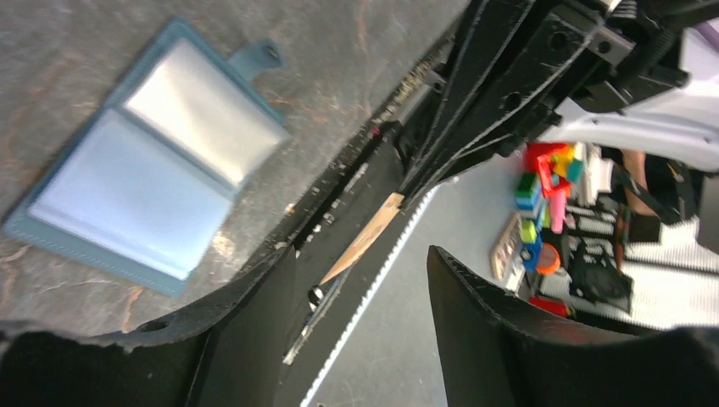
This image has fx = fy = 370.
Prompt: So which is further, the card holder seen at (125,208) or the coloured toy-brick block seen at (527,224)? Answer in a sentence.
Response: Of the card holder seen at (125,208) and the coloured toy-brick block seen at (527,224), the one farther from the camera is the coloured toy-brick block.

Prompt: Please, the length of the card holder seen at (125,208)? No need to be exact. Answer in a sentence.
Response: Taking its longest dimension, the card holder seen at (125,208) measures about 16 centimeters.

